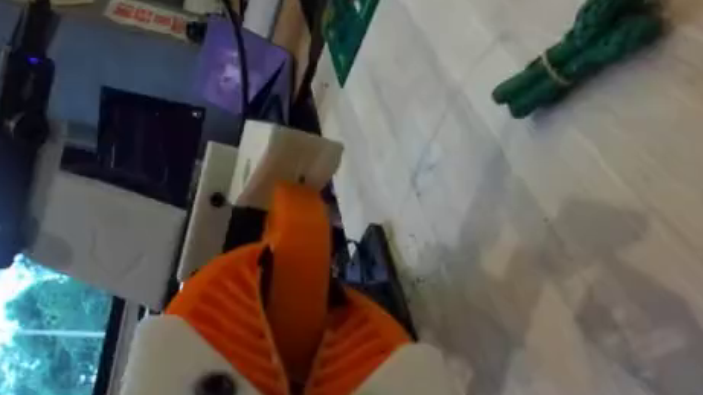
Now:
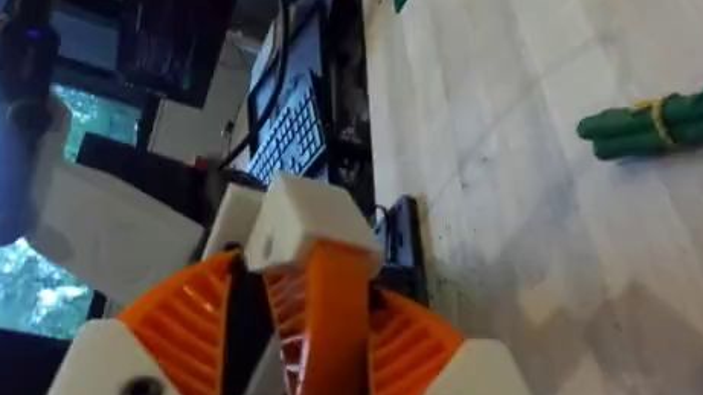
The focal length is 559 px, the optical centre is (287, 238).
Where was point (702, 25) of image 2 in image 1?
out of view
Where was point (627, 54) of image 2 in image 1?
[520, 41]
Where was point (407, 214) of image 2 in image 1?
[377, 239]
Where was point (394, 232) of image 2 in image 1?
[366, 257]
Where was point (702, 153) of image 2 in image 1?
[590, 84]
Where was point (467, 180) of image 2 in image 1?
[420, 189]
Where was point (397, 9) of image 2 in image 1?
[341, 85]
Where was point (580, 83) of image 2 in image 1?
[491, 76]
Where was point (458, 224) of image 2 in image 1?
[420, 228]
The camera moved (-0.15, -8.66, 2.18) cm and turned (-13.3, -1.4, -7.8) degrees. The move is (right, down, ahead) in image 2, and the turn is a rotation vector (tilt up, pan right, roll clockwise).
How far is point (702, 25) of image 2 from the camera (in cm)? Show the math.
Match in image 1: out of view, so can't triangulate
Depth ≈ 26.4 cm
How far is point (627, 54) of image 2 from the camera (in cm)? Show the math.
Match in image 1: (520, 41)
Lens distortion: small
With the camera's turn undone = (520, 41) rotated by (13.3, 1.4, 7.8) degrees = (601, -83)
Parallax in y = -83 - 54 = -137 px
Pixels from centre = -83 - 238 = -321 px
Depth = (focal length × move down - pixels from centre × move ahead) / parallax = (559 × (-8.66) - (-321) × 2.18) / (-137) = (-4840.94 - (-699.78)) / (-137) = -4141.16 / (-137) = 30.2 cm
